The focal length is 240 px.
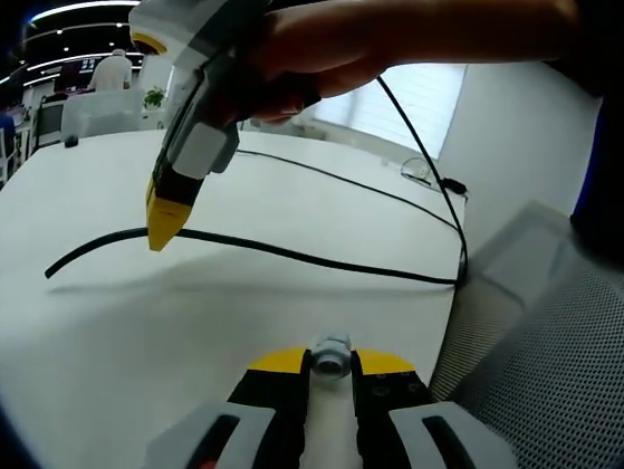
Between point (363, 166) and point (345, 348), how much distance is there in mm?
965

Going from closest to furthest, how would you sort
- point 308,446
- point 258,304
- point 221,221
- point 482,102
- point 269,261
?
point 308,446 < point 258,304 < point 269,261 < point 221,221 < point 482,102

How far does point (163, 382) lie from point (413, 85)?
2.914 metres

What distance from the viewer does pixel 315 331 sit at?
0.161m

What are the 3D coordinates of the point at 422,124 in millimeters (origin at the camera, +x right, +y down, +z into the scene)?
(1174, -1212, 2157)

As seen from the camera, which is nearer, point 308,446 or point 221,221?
point 308,446

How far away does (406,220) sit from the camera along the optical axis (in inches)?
18.27

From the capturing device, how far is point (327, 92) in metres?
0.133

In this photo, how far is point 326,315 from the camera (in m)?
0.178

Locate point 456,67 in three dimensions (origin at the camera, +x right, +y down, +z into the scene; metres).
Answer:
(1.503, -1.844, 1.709)

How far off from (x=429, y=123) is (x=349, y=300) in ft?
8.495

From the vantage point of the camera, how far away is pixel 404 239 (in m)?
0.365

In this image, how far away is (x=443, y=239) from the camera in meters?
0.423

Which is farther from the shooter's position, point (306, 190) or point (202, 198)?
point (306, 190)

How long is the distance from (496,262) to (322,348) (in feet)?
1.067

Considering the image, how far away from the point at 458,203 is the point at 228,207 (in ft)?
3.534

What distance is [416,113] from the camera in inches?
85.01

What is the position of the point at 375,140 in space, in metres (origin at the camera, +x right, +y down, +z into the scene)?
(0.734, -1.122, 2.555)

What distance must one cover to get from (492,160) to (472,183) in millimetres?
344

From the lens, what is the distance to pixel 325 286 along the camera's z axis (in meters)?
0.210

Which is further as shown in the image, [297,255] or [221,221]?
[221,221]

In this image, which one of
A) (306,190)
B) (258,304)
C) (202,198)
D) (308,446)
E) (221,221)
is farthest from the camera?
(306,190)

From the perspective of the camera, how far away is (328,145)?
58.59 inches
